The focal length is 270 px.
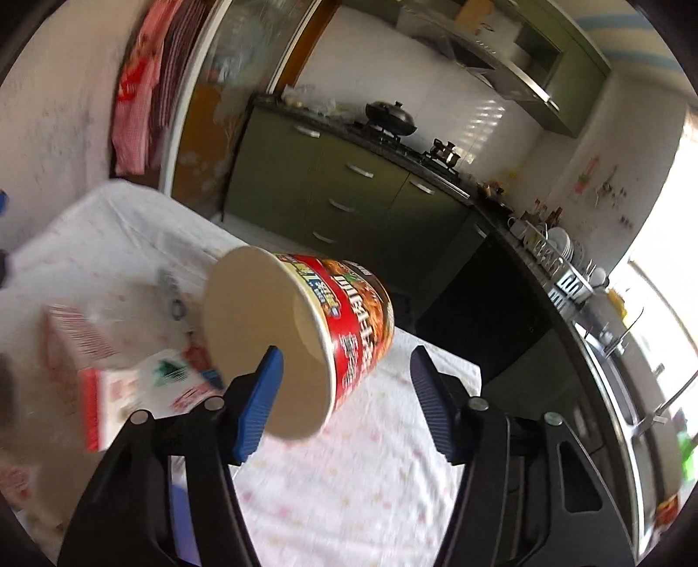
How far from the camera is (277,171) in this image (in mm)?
1297

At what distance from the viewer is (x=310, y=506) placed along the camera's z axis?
159 millimetres

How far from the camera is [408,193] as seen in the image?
1302mm

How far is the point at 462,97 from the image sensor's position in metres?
1.331

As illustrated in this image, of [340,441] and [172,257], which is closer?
[340,441]

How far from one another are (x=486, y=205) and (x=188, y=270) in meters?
1.549

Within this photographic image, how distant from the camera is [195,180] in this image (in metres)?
1.018

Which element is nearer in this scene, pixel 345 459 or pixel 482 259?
pixel 345 459

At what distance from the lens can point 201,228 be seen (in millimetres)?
306

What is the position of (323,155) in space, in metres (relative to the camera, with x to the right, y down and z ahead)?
(-0.109, -0.650, 1.229)

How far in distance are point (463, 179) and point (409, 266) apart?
678mm

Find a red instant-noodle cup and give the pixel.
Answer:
[305, 336]

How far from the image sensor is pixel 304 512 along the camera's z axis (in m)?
0.153

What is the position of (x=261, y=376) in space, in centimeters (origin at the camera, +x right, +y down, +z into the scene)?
(-3.1, 3.3, 9.1)

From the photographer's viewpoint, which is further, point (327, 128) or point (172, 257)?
point (327, 128)

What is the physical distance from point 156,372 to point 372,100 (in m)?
1.818

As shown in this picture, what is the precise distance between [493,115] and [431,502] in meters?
2.041

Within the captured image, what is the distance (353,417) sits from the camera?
239 mm
